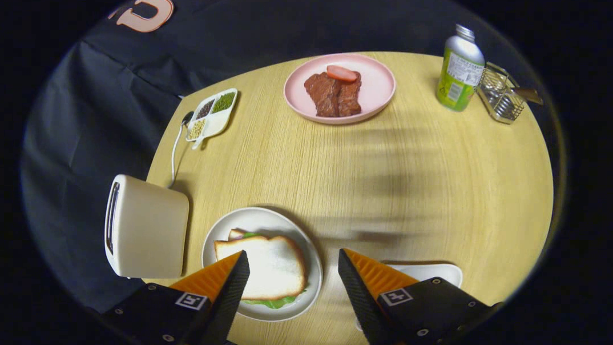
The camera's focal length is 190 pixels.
farthest of the point at (262, 317) and the point at (202, 187) ... the point at (202, 187)
the point at (443, 125) distance from viewpoint ... 23.3 centimetres
d_depth(the point at (189, 57), the point at (242, 302)) ... 32.2 centimetres
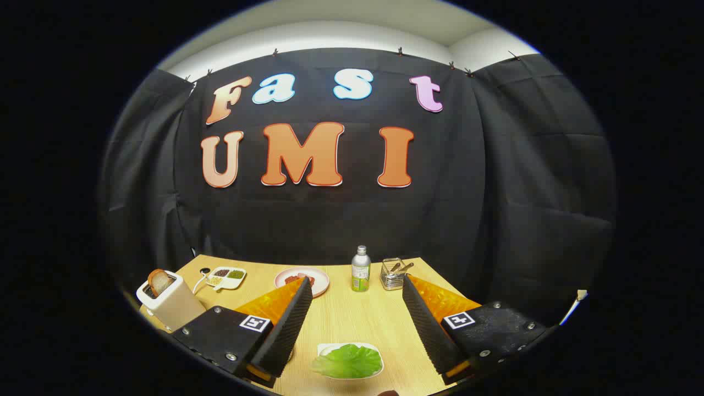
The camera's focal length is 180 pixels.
farthest of the point at (244, 246) and the point at (338, 314) ... the point at (244, 246)
the point at (506, 203) distance from viewpoint ... 61.0 centimetres
